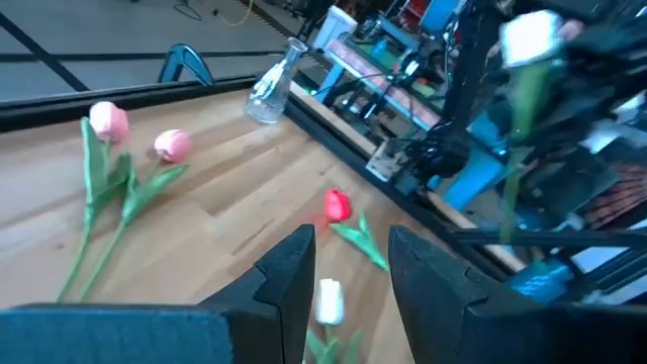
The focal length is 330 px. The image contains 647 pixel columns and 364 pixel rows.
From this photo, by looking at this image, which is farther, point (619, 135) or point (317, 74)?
point (317, 74)

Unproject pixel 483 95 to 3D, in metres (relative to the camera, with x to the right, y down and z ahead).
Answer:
(0.285, -0.161, 0.588)

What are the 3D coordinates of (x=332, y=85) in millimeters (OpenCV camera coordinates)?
(32, -509, 1676)

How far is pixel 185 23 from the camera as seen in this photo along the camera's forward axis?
2.98m

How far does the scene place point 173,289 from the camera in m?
0.28

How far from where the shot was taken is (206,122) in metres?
0.49

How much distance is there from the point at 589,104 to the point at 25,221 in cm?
53.6

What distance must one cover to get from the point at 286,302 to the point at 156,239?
0.29 metres

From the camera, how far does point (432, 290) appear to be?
74 mm

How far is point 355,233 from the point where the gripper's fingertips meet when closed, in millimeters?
365

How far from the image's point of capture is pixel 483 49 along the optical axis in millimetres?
580

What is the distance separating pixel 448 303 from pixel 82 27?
271.8 centimetres

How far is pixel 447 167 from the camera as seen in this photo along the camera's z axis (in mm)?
584

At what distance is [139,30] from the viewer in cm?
241.7

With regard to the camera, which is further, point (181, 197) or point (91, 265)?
point (181, 197)

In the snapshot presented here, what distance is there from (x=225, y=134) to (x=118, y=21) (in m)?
2.55

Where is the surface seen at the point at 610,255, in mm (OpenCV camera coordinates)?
(484, 120, 552)

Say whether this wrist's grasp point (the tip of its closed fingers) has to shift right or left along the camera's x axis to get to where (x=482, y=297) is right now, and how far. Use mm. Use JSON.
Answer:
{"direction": "right", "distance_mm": 20}

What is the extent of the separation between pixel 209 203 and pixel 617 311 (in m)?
0.38

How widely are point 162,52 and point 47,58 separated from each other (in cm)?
80.4

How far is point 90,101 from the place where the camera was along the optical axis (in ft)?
1.21

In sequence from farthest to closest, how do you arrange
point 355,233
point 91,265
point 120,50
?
point 120,50 > point 355,233 > point 91,265

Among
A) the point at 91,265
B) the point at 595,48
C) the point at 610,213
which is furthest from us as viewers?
the point at 610,213

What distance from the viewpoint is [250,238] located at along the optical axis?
37.3cm

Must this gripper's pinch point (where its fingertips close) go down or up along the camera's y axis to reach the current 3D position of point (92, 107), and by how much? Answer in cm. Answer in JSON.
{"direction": "up", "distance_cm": 10.3}

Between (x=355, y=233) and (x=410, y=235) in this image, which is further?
(x=355, y=233)

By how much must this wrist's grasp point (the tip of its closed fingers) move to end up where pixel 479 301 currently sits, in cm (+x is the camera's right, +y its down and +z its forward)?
(1.8, 0.3, -5.0)
